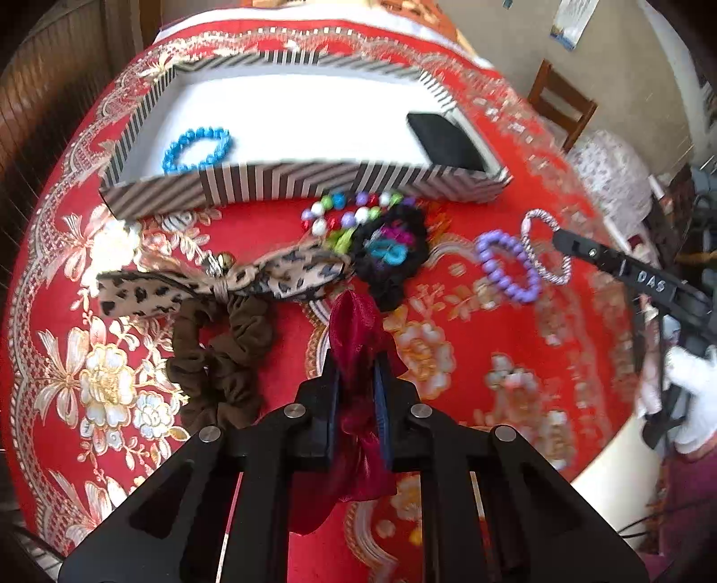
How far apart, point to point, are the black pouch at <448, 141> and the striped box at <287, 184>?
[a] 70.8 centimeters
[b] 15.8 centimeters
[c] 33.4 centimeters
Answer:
[b]
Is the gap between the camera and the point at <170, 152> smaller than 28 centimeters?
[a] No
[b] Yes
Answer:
[b]
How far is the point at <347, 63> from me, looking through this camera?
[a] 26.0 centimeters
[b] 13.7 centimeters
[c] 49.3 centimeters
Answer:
[a]
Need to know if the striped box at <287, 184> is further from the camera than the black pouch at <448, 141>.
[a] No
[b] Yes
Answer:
[a]
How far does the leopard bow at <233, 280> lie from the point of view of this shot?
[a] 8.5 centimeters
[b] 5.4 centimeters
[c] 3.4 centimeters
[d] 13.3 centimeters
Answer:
[d]
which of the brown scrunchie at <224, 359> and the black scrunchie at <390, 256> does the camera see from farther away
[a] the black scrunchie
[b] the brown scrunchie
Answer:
[a]
